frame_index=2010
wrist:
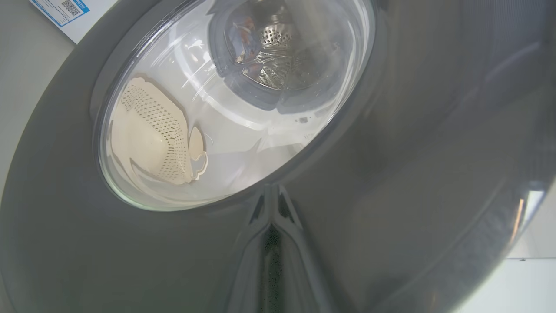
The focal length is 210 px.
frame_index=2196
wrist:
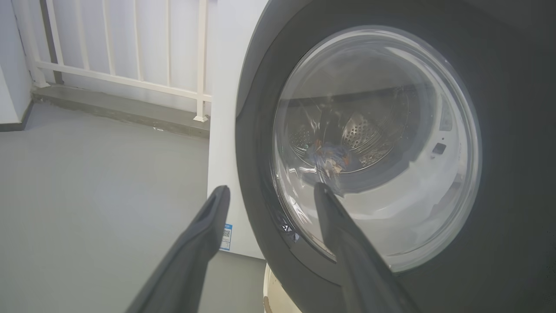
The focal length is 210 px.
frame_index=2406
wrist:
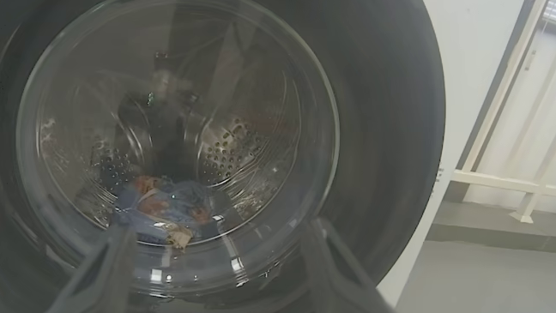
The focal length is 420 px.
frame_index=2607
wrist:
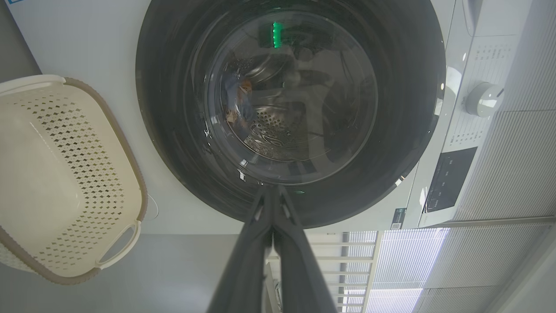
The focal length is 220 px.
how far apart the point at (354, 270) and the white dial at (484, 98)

about 1749 mm

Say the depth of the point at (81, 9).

about 308 mm

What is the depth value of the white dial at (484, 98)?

about 322 mm

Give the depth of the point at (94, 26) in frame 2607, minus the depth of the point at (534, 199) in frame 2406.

-1374 mm

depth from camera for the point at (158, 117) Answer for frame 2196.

about 1207 mm

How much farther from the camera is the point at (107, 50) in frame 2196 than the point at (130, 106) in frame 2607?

746 mm

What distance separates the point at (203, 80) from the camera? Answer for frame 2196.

about 1117 mm

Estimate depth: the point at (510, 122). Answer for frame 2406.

about 1547 mm

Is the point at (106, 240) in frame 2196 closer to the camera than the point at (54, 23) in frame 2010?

no

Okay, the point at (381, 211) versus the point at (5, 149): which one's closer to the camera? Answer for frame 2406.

the point at (5, 149)

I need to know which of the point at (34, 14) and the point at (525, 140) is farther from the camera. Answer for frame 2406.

the point at (525, 140)

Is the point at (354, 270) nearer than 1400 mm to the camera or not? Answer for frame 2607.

no

